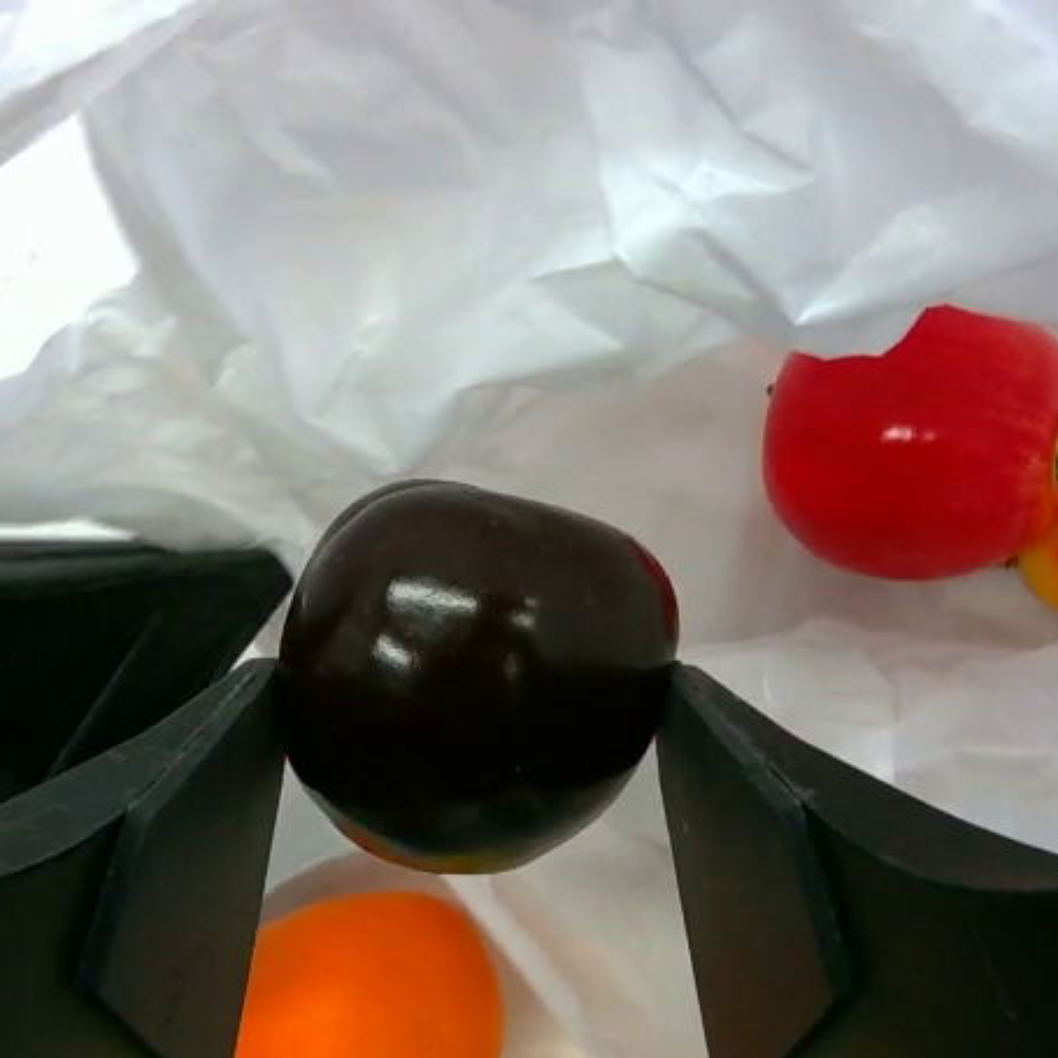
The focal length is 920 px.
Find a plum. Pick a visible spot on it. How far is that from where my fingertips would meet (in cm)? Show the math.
Where the fingertips would meet: pixel (471, 682), depth ≈ 14.9 cm
Plum: pixel (475, 663), depth ≈ 12.4 cm
Forward = object depth - fingertip depth = 12.4 - 14.9 = -2.5 cm
Right of the fingertips ≈ 0.1 cm
Down from the fingertips ≈ -0.6 cm
Straight-line distance = √(forward² + right² + down²) = √((-2.5)² + 0.1² + (-0.6)²) = 2.6 cm
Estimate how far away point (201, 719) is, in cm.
11.6
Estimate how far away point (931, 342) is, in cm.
23.4
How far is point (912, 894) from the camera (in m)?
0.060
